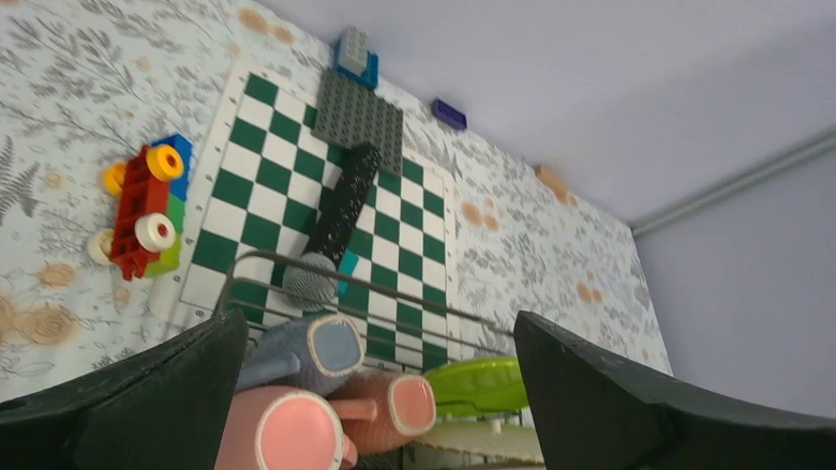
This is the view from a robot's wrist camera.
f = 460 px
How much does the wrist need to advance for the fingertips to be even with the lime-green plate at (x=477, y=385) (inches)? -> 3.3 inches.
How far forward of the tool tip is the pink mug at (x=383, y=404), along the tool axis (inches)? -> 2.1 inches.
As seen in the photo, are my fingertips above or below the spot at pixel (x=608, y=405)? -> Above.
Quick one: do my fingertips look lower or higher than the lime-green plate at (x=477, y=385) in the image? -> Higher.
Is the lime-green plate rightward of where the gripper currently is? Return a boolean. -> True
